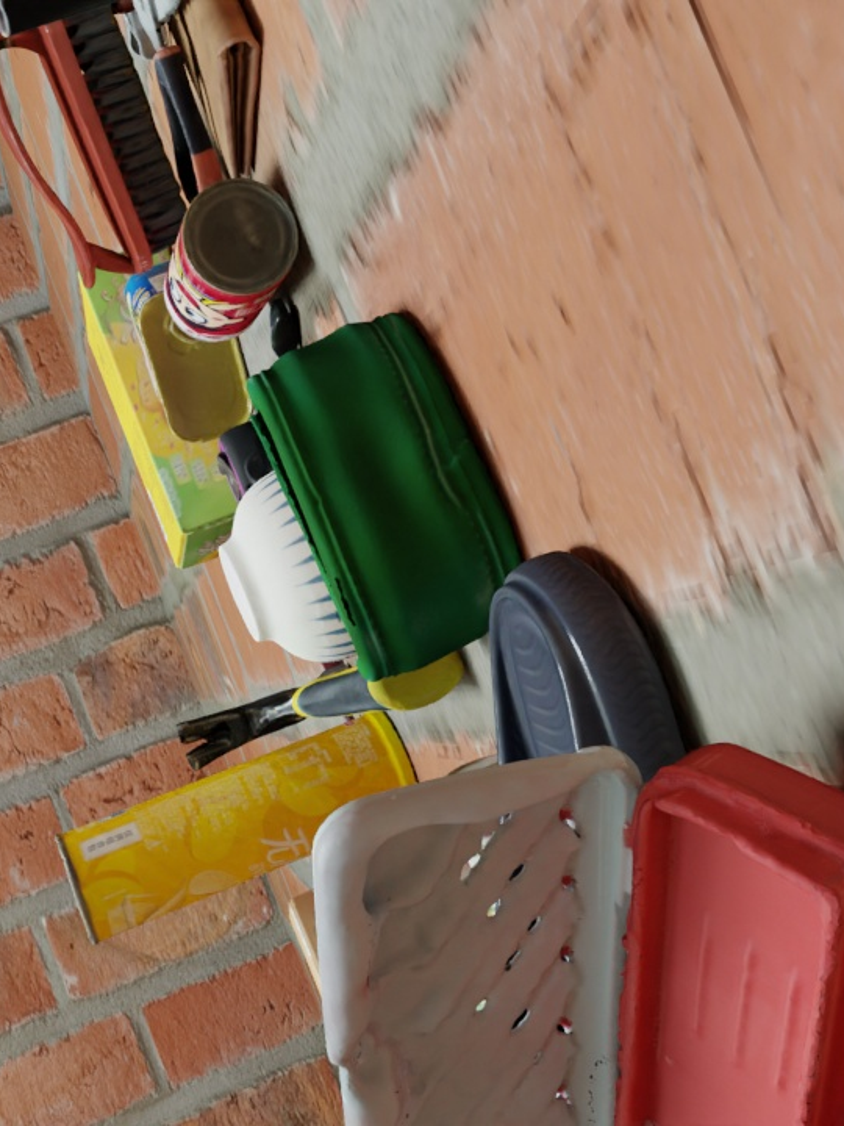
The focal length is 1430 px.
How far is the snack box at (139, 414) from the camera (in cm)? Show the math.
Opposite edges: (96, 268), (210, 556)
Physical size ≈ 23.2 cm
Size in the image = sqrt((210 - 96)^2 + (556 - 268)^2) = 310 px
Distance from the camera = focal length * physical size / size in the image = 1430 * 23.2 / 310 = 107.0 cm
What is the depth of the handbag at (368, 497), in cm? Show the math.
Opposite edges: (321, 338), (459, 651)
Physical size ≈ 13.3 cm
Size in the image = sqrt((459 - 321)^2 + (651 - 338)^2) = 342 px
Distance from the camera = focal length * physical size / size in the image = 1430 * 13.3 / 342 = 55.6 cm
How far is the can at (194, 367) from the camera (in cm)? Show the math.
Opposite edges: (154, 266), (221, 436)
Physical size ≈ 11.9 cm
Size in the image = sqrt((221 - 154)^2 + (436 - 266)^2) = 183 px
Distance from the camera = focal length * physical size / size in the image = 1430 * 11.9 / 183 = 93.0 cm
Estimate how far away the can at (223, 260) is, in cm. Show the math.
Opposite edges: (231, 178), (231, 339)
Physical size ≈ 7.9 cm
Size in the image = 339 - 178 = 161 px
Distance from the camera = focal length * physical size / size in the image = 1430 * 7.9 / 161 = 70.2 cm
